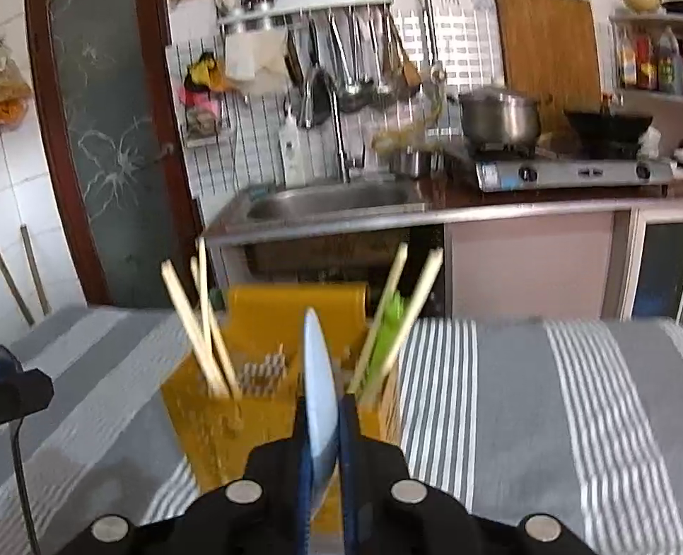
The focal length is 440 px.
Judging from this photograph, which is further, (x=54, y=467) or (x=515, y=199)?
(x=515, y=199)

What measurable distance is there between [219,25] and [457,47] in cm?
84.9

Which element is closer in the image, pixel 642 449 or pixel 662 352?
pixel 642 449

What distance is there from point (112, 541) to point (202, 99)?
1575mm

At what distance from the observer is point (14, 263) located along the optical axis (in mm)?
1507

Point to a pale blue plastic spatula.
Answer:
(321, 388)

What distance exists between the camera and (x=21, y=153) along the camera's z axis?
1453mm

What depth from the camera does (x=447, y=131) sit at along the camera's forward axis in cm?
147.7

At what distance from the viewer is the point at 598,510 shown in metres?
0.26

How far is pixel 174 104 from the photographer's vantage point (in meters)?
1.44

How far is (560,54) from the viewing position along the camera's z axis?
136.0 centimetres

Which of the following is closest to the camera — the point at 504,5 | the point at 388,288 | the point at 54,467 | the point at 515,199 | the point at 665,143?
the point at 388,288

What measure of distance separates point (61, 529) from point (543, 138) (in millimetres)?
1645

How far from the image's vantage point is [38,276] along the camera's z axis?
5.338 ft

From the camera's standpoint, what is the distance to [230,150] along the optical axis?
151.3 cm

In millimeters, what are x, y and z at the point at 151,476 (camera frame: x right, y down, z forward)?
(-175, 184, 346)

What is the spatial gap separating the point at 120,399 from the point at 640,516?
0.54 m

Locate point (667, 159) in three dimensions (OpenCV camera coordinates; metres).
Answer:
(1.309, -0.484, 1.335)
